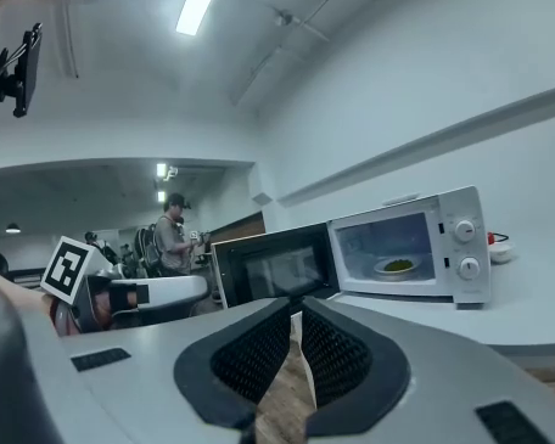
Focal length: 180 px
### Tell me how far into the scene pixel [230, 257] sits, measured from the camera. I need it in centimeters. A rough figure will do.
44 cm

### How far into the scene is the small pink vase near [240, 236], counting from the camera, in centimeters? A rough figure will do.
Not in the image

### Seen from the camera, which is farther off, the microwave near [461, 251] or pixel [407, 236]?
Pixel [407, 236]

